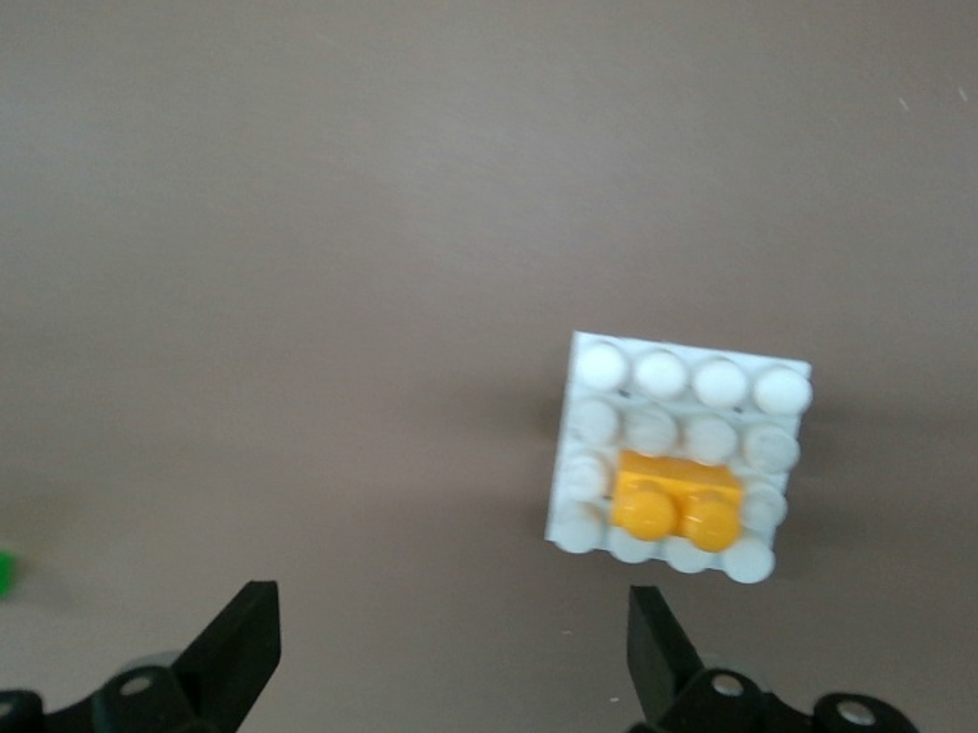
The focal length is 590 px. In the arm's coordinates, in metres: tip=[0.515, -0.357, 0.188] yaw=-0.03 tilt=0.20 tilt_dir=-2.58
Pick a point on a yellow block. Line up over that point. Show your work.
Yellow block: at (680, 497)
Going straight down, the gripper lands at: (530, 413)
Gap right in the picture ≈ 0.082 m
Gap up in the picture ≈ -0.028 m
Picture right, in the arm's axes = (cos(yaw), sin(yaw)) = (cos(-0.03), sin(-0.03)) = (1.000, -0.030)
Picture up, in the arm's axes = (-sin(yaw), cos(yaw)) = (0.030, 1.000)
Move = gap right × picture right + gap up × picture up = 0.082 × (1.000, -0.030) + (-0.028) × (0.030, 1.000) = (0.081, -0.030) m
Goal = tip + move = (0.515, -0.357) + (0.081, -0.030) = (0.596, -0.387) m
Distance to move = √(0.081² + (-0.030)²) = 0.086 m
Lined up before the move (within 0.02 m)? 0.086 ≥ 0.02, so no
